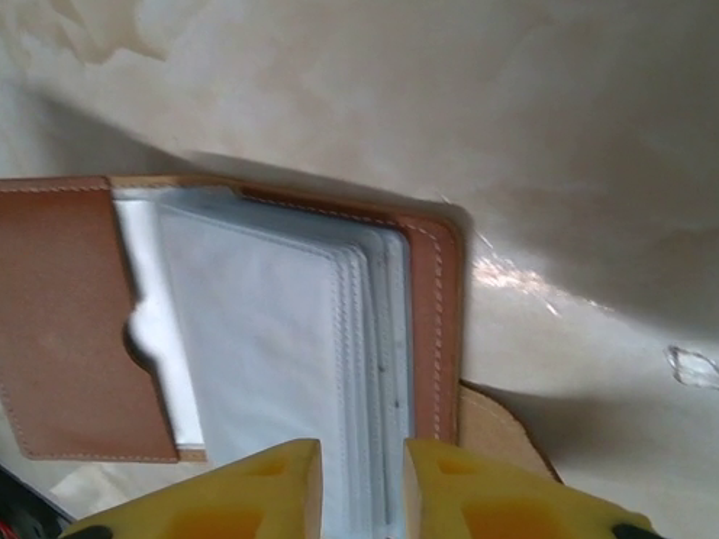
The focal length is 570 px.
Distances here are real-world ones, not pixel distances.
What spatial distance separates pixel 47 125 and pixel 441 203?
13.9 cm

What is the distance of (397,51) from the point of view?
0.350 feet

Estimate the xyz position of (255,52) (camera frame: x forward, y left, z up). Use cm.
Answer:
(12.5, 2.3, 4.8)

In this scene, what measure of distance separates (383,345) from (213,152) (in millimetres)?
66

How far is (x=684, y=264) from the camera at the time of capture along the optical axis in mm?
96

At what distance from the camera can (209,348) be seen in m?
0.156

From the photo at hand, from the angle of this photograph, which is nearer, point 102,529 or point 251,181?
point 102,529

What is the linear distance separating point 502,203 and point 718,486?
0.224 feet

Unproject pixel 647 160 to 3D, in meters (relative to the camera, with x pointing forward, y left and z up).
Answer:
(0.092, -0.047, 0.018)

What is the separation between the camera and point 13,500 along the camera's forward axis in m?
0.377

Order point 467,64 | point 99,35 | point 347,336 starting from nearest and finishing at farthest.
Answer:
point 467,64, point 347,336, point 99,35

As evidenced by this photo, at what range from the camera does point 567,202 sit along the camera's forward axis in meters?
0.102

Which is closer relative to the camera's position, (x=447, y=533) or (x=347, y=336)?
(x=447, y=533)

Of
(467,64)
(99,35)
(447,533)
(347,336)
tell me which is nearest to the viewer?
(447,533)

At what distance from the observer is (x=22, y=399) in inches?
7.60

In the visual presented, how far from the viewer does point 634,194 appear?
9.5cm

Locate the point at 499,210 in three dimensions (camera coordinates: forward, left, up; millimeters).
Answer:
(110, -27, 11)

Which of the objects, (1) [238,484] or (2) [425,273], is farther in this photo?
(2) [425,273]

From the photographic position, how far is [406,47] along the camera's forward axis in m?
0.105

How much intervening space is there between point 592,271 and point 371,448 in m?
0.070

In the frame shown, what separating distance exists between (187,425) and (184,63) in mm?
117

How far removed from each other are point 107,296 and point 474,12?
0.131 meters

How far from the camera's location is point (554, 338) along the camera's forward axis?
0.115 meters
